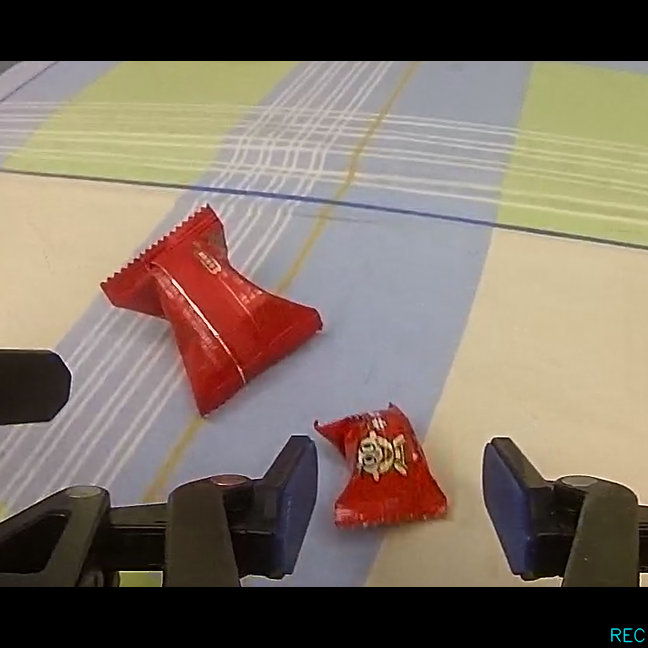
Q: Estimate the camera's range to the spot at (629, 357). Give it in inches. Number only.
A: 7.9
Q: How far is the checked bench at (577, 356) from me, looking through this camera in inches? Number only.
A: 8.1
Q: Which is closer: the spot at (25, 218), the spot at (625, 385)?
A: spot at (625, 385)
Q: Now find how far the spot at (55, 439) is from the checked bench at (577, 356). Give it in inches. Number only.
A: 7.0
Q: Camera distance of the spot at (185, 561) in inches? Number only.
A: 2.9
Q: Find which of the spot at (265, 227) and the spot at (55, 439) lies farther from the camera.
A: spot at (265, 227)
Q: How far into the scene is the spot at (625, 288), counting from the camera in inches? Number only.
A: 8.8
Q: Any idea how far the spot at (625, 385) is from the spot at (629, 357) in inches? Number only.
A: 0.5
